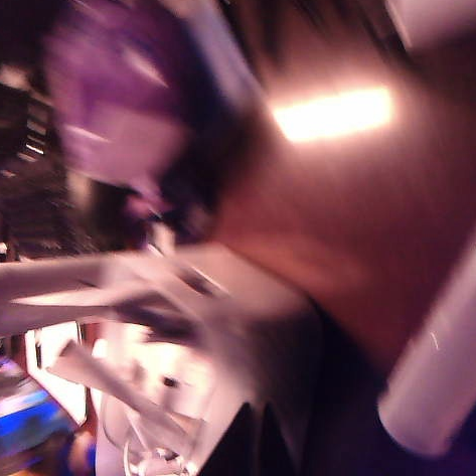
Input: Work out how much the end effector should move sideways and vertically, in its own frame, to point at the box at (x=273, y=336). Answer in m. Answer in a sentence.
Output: To line the gripper up with the box at (x=273, y=336) in its own frame, it should move 0.009 metres left and 0.110 metres down.
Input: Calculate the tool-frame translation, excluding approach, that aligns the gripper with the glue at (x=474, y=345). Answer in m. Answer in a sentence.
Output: The in-plane displacement from the gripper axis to the glue at (x=474, y=345) amounts to 0.078 metres right and 0.053 metres down.
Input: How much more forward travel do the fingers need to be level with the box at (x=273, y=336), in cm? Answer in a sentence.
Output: In the gripper's forward direction, the gap from the tips to the box at (x=273, y=336) measures 13.4 centimetres.
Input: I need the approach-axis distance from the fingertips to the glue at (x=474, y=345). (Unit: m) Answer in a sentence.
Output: For the fingertips to be even with the glue at (x=474, y=345), the arm must advance 0.073 metres.
